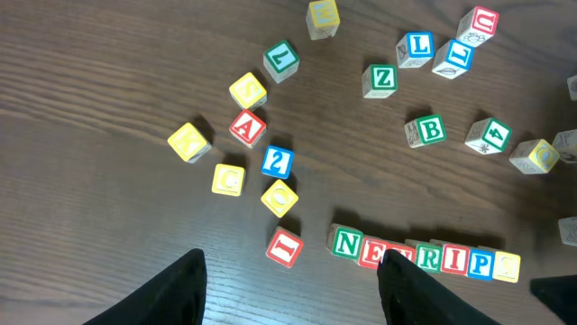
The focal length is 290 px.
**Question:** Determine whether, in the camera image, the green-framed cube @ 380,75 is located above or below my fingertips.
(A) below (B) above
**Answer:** (B)

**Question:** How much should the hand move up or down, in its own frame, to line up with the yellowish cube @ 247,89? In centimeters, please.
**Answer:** 0.4 centimeters up

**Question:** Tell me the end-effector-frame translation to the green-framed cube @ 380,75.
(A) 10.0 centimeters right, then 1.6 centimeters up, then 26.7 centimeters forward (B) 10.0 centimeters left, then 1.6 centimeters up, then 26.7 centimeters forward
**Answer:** (A)

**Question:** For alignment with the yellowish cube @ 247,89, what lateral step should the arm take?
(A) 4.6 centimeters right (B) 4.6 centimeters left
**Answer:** (B)

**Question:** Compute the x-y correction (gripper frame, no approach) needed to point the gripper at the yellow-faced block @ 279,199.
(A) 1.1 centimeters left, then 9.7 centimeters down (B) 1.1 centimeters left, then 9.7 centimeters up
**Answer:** (A)

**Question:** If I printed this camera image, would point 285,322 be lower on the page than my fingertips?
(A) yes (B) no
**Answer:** (A)

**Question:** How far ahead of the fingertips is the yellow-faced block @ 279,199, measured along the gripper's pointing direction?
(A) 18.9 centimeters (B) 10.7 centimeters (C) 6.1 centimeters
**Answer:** (A)

